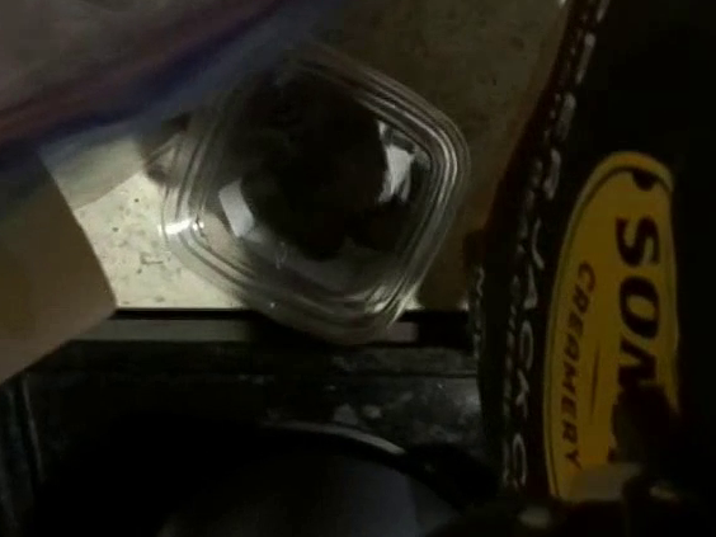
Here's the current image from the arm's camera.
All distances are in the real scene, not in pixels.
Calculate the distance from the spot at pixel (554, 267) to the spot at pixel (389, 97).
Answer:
about 32.8 cm
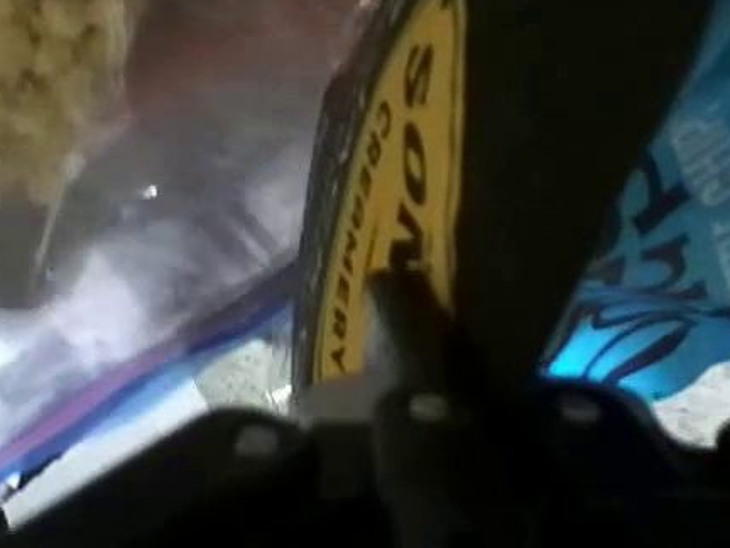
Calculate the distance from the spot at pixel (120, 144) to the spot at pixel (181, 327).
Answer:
about 7.1 cm
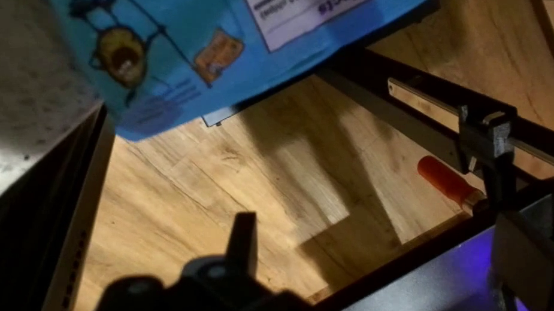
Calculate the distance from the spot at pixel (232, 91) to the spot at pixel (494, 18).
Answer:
about 120.2 cm
